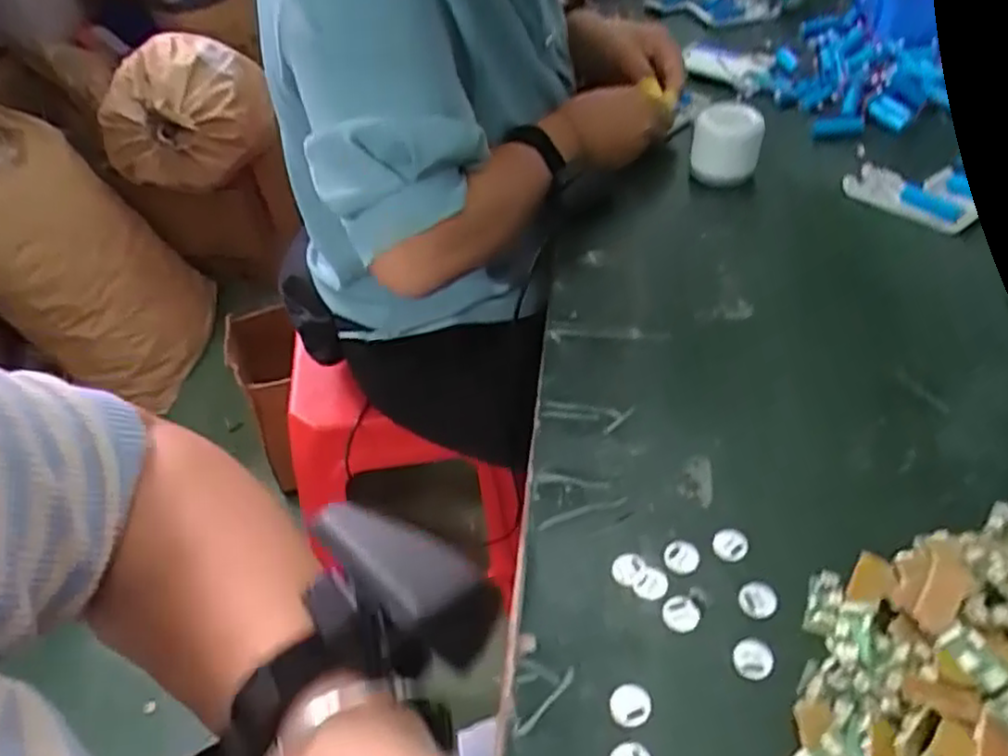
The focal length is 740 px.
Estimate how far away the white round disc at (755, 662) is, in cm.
34.2
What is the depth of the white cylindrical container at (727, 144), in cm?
73.3
